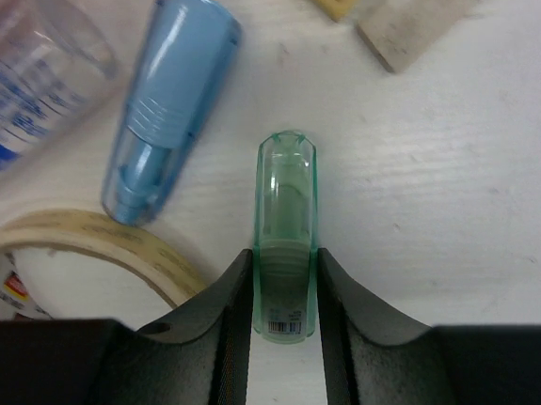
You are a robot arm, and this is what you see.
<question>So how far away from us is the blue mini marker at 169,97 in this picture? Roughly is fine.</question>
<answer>About 12 centimeters</answer>
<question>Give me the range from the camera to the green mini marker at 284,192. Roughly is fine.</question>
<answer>About 13 centimeters</answer>
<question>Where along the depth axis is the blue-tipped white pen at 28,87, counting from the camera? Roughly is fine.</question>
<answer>About 11 centimeters</answer>
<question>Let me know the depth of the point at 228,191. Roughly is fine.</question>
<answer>About 14 centimeters</answer>
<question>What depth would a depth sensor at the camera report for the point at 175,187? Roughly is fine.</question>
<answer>About 14 centimeters</answer>
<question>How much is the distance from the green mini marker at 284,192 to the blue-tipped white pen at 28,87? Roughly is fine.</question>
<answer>About 8 centimeters</answer>
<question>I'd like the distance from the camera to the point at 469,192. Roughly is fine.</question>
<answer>About 14 centimeters</answer>
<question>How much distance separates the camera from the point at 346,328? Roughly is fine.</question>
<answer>About 7 centimeters</answer>
